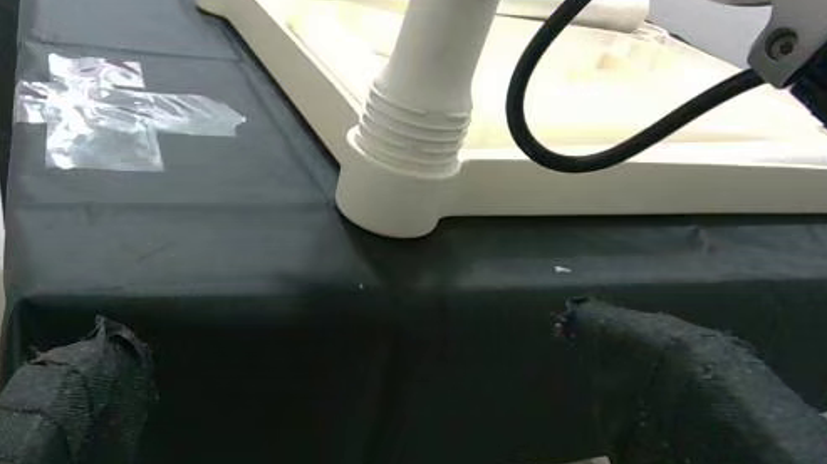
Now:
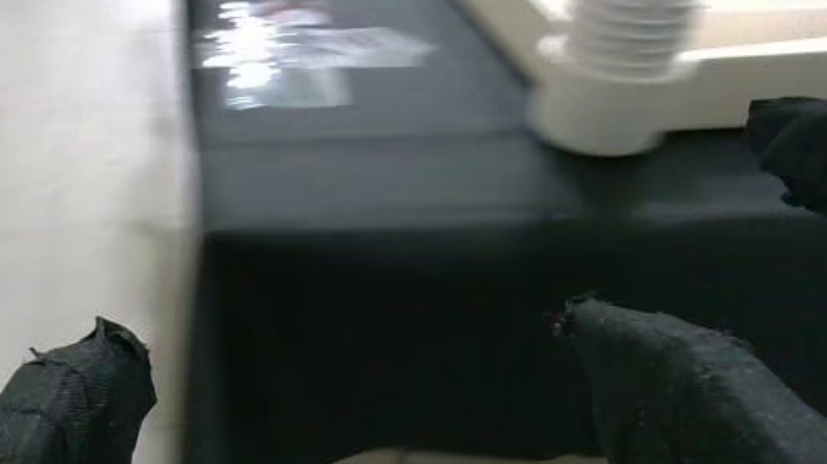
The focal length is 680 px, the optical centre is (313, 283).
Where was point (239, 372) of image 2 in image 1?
hidden
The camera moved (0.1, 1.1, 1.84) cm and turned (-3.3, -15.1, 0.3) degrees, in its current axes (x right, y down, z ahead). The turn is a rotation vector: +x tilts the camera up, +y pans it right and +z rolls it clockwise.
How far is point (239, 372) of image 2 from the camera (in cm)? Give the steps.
Match in image 1: hidden, so can't triangulate
Estimated depth ≈ 23.5 cm
